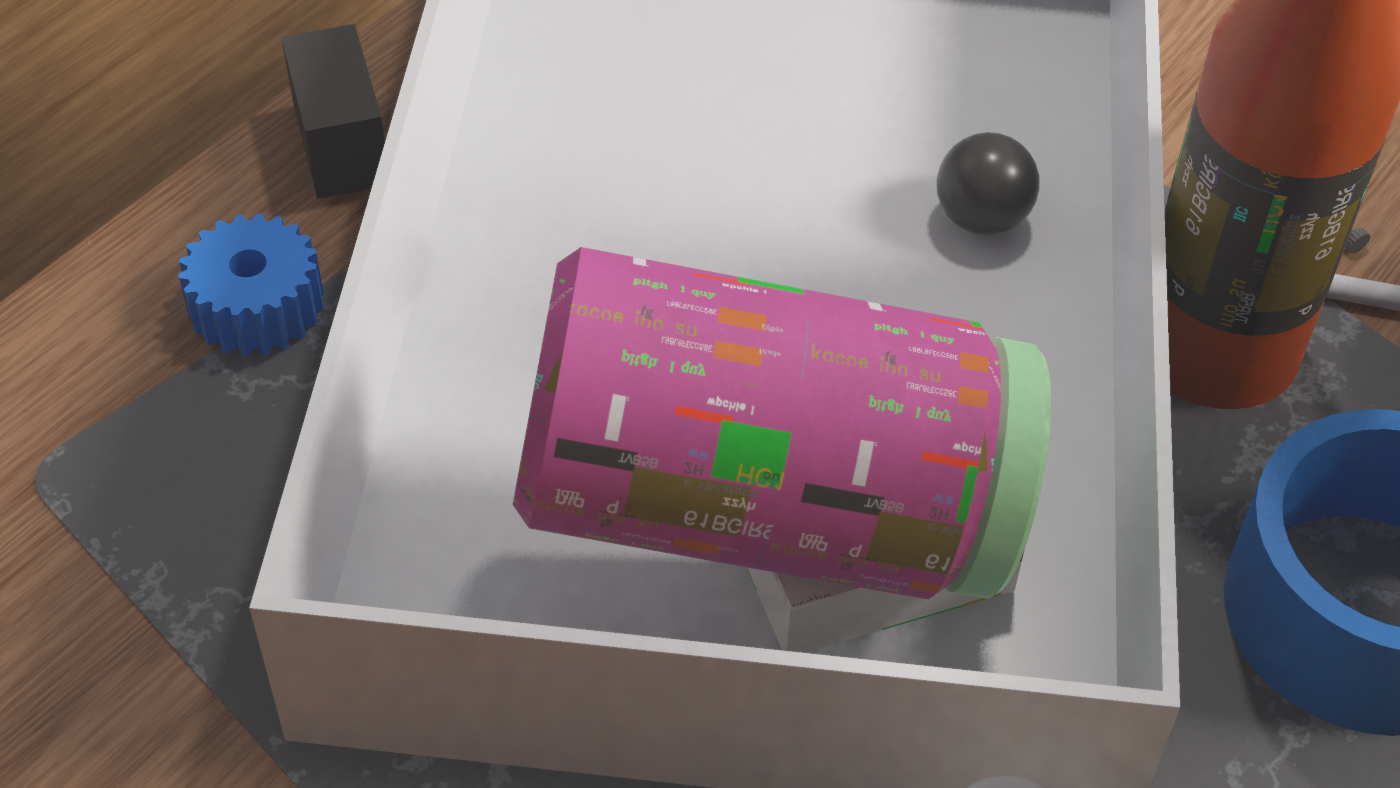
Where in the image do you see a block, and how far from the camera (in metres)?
(335,109), 0.782 metres

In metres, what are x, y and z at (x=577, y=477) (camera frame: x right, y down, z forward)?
(-0.034, 0.023, 0.594)

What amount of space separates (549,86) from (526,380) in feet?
0.488

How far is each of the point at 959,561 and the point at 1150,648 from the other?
6.2 cm

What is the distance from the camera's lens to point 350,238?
31.12 inches

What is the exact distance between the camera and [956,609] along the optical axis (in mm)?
689

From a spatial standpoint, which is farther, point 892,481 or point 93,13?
point 93,13

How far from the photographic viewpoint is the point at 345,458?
2.237 ft

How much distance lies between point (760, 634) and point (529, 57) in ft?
0.926

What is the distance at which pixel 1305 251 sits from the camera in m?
0.683

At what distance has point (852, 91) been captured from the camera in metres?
0.839

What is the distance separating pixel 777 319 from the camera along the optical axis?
604 millimetres

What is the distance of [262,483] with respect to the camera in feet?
2.358

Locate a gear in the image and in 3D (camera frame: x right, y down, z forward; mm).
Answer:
[251,284], at (-157, -38, 744)

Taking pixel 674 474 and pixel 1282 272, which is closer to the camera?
pixel 674 474

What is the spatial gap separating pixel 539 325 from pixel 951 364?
0.203 metres

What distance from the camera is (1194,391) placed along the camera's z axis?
29.25 inches

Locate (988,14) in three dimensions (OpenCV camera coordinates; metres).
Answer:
(0.118, -0.155, 0.868)

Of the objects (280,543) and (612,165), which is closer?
(280,543)
